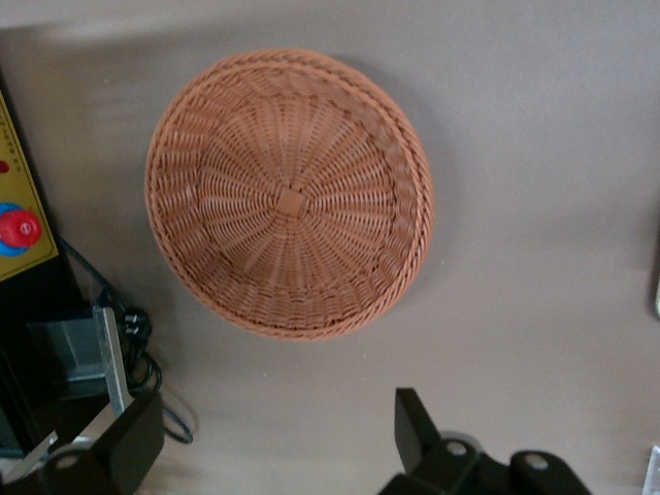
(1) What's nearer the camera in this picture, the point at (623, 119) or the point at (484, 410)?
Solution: The point at (623, 119).
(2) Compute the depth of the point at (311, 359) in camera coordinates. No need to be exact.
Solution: 21 inches.
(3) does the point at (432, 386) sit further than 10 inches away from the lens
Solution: Yes.
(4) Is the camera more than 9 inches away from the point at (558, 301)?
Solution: Yes.
